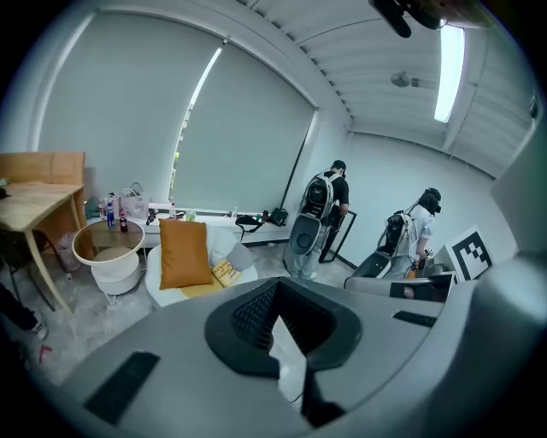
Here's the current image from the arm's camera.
(1) Work out whether the book at (226, 273) or pixel (381, 177) is the more distant one.
A. the book at (226, 273)
B. pixel (381, 177)
Solution: B.
(2) Need to know the nearer one: pixel (269, 240) or pixel (327, 185).
A. pixel (269, 240)
B. pixel (327, 185)
Solution: B.
(3) Would you say pixel (353, 156) lies more than 4 feet from where the camera is?
A. Yes
B. No
Solution: A.
(4) Could you work out the distance between the book at (226, 273) and pixel (327, 185)?
A. 8.7 feet
B. 4.1 feet
Solution: B.
(5) For this image, determine the depth of pixel (349, 169).
A. 8.0 feet
B. 12.5 feet
Solution: A.
(6) How far into the scene is pixel (317, 208), counting from the camera?
A. 20.3 feet
B. 4.4 feet
C. 9.5 feet
Solution: B.
(7) Could you estimate how far pixel (327, 272) is from the camera?
A. 4.0 feet
B. 6.6 feet
C. 2.4 feet
Solution: B.
